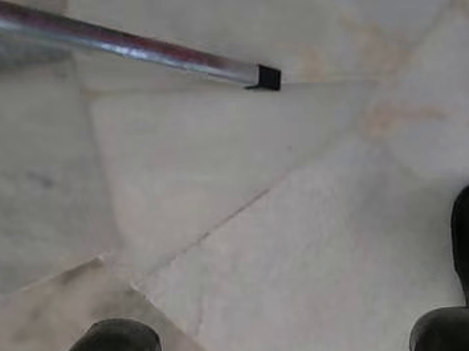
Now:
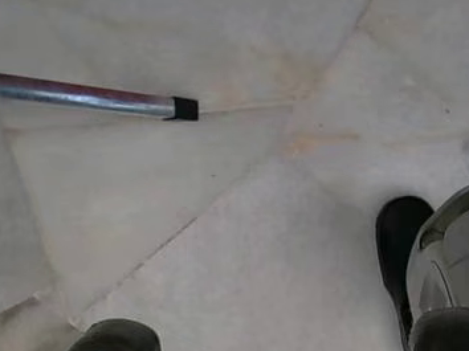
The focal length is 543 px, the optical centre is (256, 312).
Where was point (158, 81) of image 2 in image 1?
[242, 47]
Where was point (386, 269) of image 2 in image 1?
[458, 255]
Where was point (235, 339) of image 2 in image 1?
[296, 315]
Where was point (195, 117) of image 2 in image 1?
[277, 87]
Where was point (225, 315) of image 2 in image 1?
[289, 290]
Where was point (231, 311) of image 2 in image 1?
[295, 287]
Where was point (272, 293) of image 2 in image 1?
[338, 271]
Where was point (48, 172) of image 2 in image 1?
[123, 135]
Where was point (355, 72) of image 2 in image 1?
[446, 50]
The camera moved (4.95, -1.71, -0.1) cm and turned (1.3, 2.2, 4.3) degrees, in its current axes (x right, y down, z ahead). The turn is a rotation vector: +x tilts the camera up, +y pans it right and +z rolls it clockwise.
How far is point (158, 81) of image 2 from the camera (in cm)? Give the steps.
Same point in image 1: (242, 47)
Lens distortion: small
Without the rotation = (242, 47) rotated by (-1.3, -2.2, -4.3) degrees = (202, 64)
Shift in x = 202 - 158 = 44 px
Pixels from centre = 202 - 256 = -54 px
Depth = (focal length * move right - pixels from centre * move ahead) / shift = (543 * 4.95 - (-54) * (-0.1)) / 44 = (2687.85 - 5.4) / 44 = 2682.45 / 44 = 61.0 cm
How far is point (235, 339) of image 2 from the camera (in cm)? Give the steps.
Same point in image 1: (296, 315)
Lens distortion: small
Without the rotation = (296, 315) rotated by (-1.3, -2.2, -4.3) degrees = (276, 325)
Shift in x = 276 - 235 = 41 px
Pixels from centre = 276 - 256 = 20 px
Depth = (focal length * move right - pixels from centre * move ahead) / shift = (543 * 4.95 - 20 * (-0.1)) / 41 = (2687.85 - (-2)) / 41 = 2689.85 / 41 = 65.6 cm
